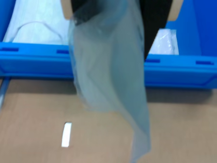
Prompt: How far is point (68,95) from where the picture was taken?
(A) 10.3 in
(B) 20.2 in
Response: (A) 10.3 in

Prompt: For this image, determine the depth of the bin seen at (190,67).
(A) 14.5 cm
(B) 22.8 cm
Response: (B) 22.8 cm

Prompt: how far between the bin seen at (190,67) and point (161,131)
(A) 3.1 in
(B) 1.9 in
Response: (A) 3.1 in

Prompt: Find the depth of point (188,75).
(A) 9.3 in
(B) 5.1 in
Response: (A) 9.3 in

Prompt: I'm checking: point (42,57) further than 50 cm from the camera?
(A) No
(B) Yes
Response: (A) No

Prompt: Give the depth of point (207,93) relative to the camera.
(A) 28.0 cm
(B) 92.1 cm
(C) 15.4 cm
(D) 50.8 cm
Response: (A) 28.0 cm

